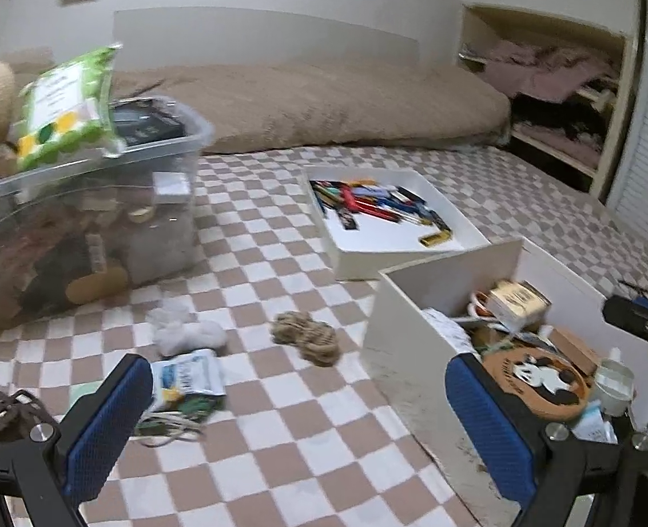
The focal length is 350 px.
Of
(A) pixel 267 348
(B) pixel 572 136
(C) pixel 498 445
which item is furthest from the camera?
(B) pixel 572 136

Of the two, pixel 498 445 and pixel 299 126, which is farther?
pixel 299 126

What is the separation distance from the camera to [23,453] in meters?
0.048

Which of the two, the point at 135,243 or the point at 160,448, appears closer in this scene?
the point at 160,448

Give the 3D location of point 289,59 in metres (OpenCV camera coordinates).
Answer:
(-0.109, -0.706, 1.067)

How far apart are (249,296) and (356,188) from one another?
0.365 m

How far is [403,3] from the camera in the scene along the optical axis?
1.095 m

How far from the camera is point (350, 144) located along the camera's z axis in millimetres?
991

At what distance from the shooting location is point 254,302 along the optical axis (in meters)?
0.426

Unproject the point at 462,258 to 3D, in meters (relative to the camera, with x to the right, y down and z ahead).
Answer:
(0.157, -0.005, 0.375)

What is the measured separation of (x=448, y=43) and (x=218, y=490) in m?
1.693

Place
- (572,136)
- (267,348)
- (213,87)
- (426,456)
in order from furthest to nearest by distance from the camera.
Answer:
(572,136) → (213,87) → (267,348) → (426,456)

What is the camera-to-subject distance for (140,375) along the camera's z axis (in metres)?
0.096

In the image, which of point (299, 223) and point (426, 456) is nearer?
point (426, 456)

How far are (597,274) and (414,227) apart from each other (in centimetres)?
43.6

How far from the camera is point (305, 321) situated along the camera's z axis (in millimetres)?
367

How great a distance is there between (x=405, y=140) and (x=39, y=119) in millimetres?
956

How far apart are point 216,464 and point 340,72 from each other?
1045mm

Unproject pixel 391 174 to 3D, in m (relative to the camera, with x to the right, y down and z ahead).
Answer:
(0.153, -0.198, 0.762)

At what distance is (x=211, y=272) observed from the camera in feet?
1.524

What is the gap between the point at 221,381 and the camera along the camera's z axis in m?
0.306

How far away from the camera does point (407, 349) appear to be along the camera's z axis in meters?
0.293

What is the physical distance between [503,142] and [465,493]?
129.6 cm
